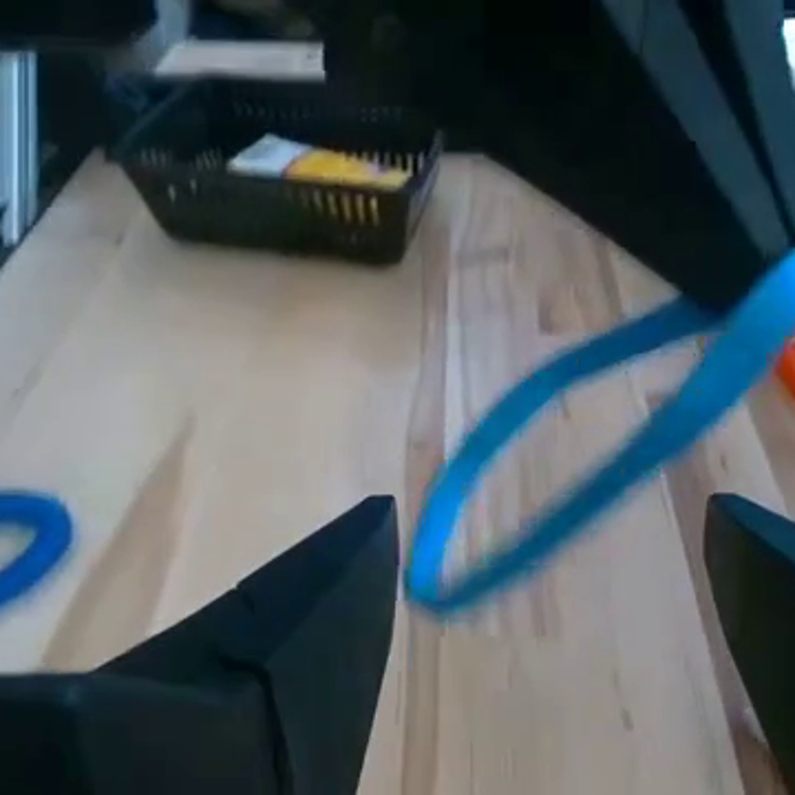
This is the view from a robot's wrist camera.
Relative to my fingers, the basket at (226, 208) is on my left.
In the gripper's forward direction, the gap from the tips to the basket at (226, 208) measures 27.0 cm.
